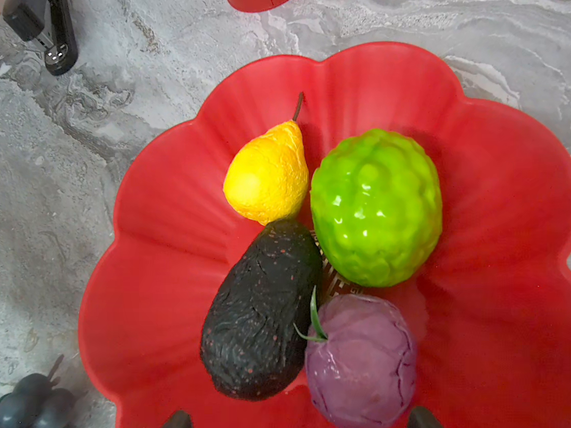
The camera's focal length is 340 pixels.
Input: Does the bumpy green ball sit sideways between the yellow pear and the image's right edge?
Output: yes
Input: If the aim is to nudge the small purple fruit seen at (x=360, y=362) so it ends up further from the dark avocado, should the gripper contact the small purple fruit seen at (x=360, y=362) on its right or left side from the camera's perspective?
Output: left
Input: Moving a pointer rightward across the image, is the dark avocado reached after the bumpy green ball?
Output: no
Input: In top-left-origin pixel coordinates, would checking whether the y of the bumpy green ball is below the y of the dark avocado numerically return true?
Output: yes
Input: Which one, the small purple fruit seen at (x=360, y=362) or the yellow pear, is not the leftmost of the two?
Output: the small purple fruit
